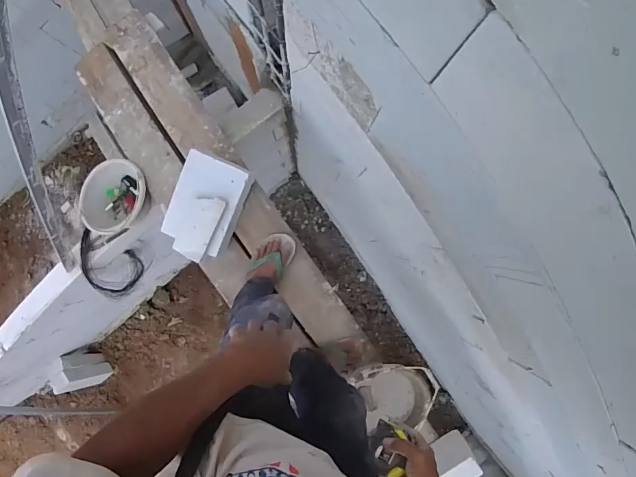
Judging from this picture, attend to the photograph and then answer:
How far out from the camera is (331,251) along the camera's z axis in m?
3.022

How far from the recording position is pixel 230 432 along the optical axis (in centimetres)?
45.5

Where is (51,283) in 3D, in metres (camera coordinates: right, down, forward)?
(-1.027, 0.165, 1.391)

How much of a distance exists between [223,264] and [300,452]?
2.915ft

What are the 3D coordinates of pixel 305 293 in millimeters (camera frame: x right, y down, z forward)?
(-39, 171, 1320)

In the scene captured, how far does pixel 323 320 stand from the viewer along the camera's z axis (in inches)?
51.72

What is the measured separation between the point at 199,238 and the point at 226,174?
0.196 m

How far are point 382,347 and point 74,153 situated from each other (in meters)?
2.928

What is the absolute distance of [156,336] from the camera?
10.316 ft

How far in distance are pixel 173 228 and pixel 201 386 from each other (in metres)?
0.816

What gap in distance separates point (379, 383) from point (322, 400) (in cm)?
45.2

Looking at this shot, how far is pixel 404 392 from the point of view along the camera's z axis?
121.1 centimetres

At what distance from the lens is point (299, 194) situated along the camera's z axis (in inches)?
119.33

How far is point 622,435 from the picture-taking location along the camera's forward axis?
17.90 inches

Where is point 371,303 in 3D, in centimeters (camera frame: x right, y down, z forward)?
(38.4, 46.6, 302.4)

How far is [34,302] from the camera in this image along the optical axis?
1.416 meters

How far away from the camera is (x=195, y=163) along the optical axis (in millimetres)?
1151

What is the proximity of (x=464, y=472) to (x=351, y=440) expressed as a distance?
0.706 meters
